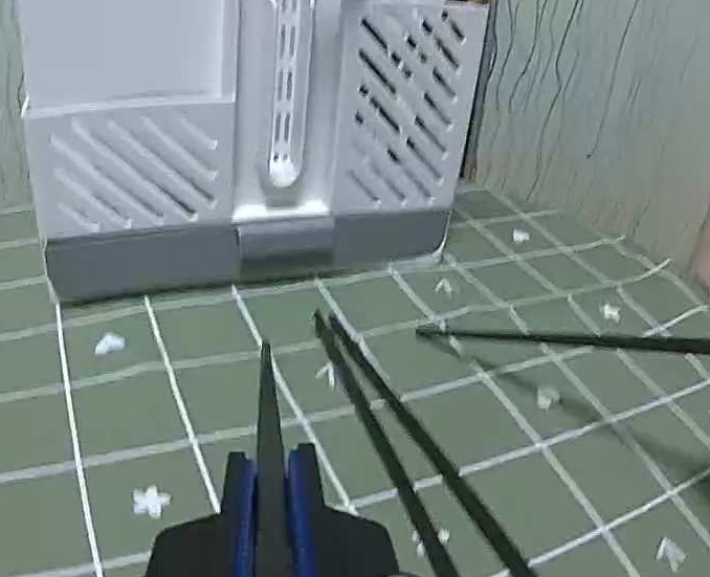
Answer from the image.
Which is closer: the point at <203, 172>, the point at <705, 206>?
The point at <203, 172>.
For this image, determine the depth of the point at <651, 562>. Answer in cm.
23.1 centimeters.
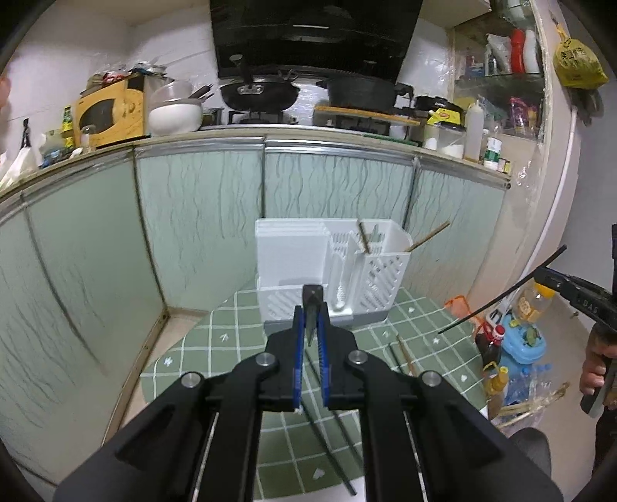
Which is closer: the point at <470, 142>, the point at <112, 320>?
The point at <112, 320>.
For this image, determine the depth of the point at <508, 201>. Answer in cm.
64.9 centimeters.
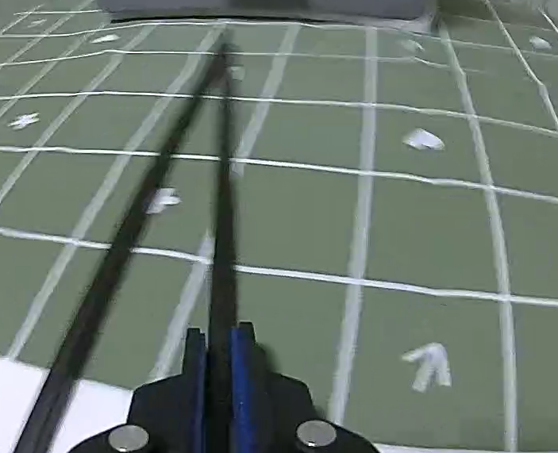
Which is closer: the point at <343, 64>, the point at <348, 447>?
The point at <348, 447>.
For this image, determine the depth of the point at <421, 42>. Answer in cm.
27.1 centimeters.
